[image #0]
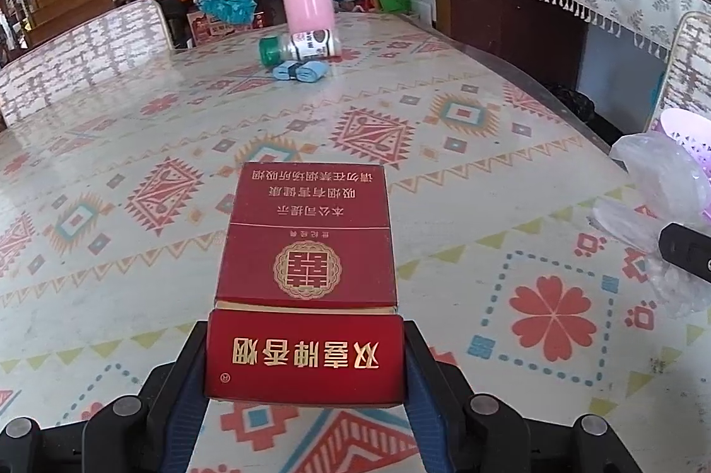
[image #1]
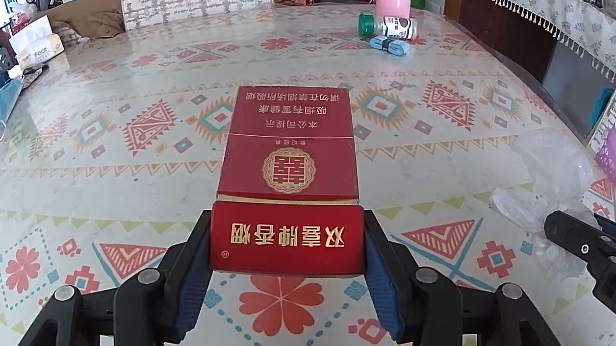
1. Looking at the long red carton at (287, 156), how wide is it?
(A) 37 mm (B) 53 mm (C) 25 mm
(B) 53 mm
